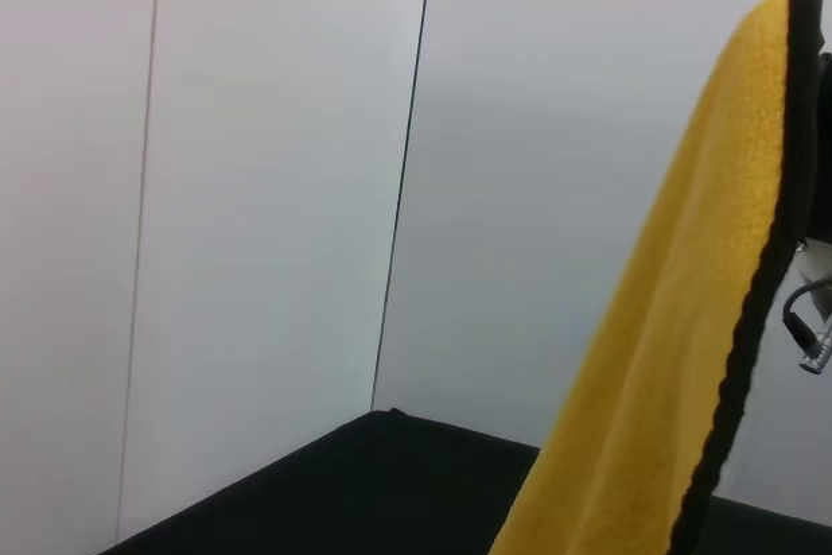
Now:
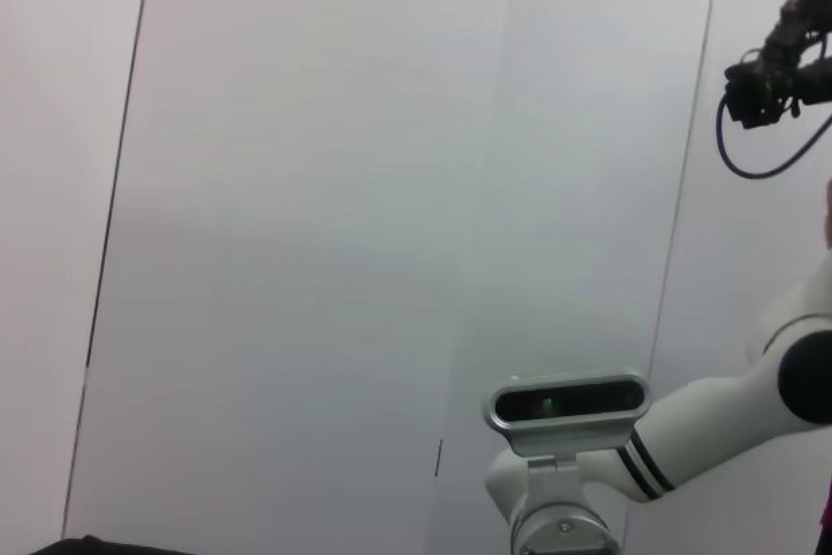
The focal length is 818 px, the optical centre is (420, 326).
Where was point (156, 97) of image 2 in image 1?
out of view
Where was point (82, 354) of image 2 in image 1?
[389, 233]
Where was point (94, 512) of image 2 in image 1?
[400, 385]
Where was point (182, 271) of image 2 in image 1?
[485, 147]
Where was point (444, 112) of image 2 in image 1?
out of view
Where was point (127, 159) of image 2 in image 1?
[432, 27]
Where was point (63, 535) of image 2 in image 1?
[372, 406]
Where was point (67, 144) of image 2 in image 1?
[379, 14]
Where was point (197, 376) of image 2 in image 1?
[497, 257]
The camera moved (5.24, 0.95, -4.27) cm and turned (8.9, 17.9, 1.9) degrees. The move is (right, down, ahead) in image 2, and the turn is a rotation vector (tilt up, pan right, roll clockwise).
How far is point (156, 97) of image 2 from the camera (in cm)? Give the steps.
Same point in image 1: out of view, so can't triangulate
Depth by eye: about 88.7 cm
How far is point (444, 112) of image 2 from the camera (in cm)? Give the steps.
Same point in image 1: out of view, so can't triangulate
Depth by eye: about 91.4 cm
